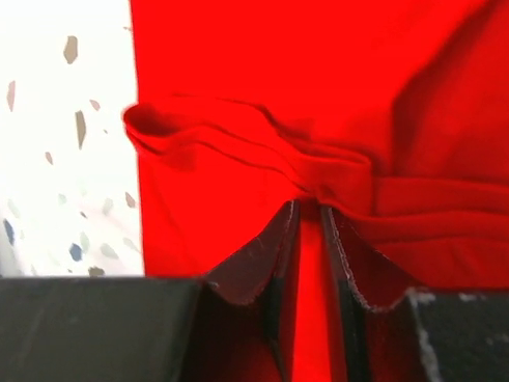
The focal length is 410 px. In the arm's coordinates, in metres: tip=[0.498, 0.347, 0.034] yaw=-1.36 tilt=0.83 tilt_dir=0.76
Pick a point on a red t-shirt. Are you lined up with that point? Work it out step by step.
Red t-shirt: pixel (419, 70)
Going straight down, the gripper lands at: (312, 207)
Error right in the image ≈ 0.038 m
Error up in the image ≈ 0.049 m
Image right, in the arm's axes = (cos(yaw), sin(yaw)) = (cos(-1.36), sin(-1.36)) = (0.209, -0.978)
Image up, in the arm's axes = (-sin(yaw), cos(yaw)) = (0.978, 0.209)
Move = error right × image right + error up × image up = 0.038 × (0.209, -0.978) + 0.049 × (0.978, 0.209) = (0.056, -0.027) m
Goal = tip + move = (0.498, 0.347) + (0.056, -0.027) = (0.554, 0.320) m
Distance to move = √(0.056² + (-0.027)²) = 0.062 m
Lined up (within 0.02 m)? 0.062 ≥ 0.02, so no
